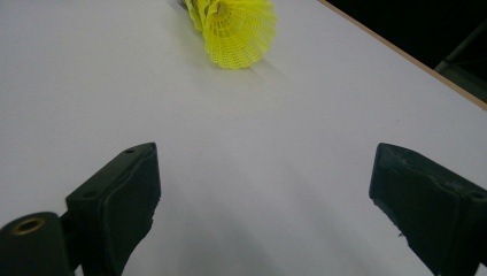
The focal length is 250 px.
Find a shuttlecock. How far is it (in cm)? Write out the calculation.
Pixel: (234, 25)
Opposite edges: (201, 35), (275, 35)
Size in pixels = 275 - 201 = 74 px
True size ≈ 6.3 cm
Depth = focal length · true size / size in pixels = 250 · 6.3 / 74 = 21.3 cm
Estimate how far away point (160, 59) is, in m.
0.206
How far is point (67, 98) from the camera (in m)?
0.155
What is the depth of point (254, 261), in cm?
12.3
